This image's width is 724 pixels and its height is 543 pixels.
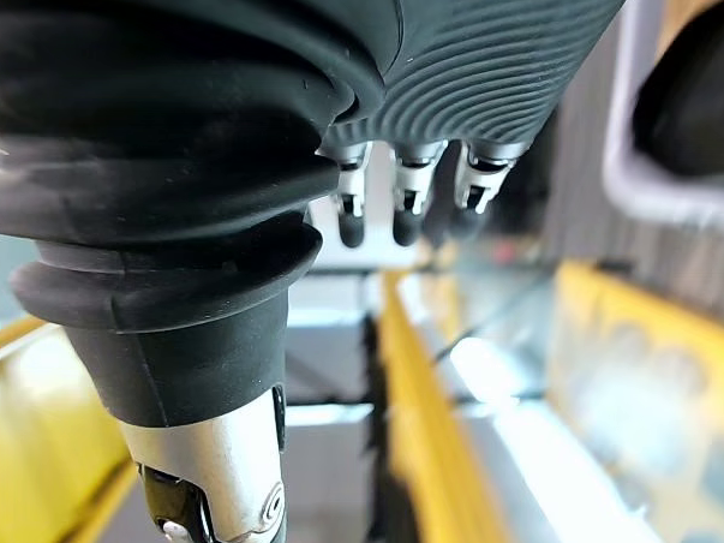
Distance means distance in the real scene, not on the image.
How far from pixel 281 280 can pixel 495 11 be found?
6.1 cm

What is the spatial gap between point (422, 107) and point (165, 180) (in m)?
0.064

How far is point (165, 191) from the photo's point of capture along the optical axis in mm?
53

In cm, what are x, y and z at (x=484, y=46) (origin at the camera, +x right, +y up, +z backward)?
(2.4, 4.4, -7.4)

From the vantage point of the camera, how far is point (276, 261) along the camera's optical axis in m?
0.068

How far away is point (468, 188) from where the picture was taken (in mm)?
159

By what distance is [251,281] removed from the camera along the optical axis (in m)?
0.064

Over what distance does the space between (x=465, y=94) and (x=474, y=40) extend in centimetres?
1.8

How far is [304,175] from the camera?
65 mm

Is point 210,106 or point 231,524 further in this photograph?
point 231,524

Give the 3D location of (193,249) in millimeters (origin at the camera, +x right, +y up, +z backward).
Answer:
(-28, 4, -61)

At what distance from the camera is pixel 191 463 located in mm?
80

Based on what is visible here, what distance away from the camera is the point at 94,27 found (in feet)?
0.136

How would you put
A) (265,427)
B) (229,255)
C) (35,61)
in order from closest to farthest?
1. (35,61)
2. (229,255)
3. (265,427)

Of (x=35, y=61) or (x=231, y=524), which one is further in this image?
(x=231, y=524)

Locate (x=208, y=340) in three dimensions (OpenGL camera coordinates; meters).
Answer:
(-0.030, -0.014, -0.070)

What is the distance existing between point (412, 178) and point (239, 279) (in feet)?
0.388

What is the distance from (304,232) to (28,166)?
43 mm

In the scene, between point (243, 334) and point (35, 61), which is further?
point (243, 334)

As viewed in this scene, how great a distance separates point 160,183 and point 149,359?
36 mm

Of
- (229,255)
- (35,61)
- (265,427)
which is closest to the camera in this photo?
(35,61)

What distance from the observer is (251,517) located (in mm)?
85

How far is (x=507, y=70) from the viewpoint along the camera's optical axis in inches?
3.24
